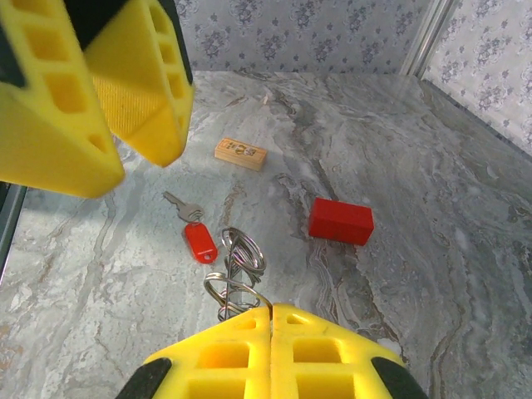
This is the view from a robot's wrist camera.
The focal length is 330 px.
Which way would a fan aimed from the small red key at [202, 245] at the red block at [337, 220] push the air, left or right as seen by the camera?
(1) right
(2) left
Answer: 1
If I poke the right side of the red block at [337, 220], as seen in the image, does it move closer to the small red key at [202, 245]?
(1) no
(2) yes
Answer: 2
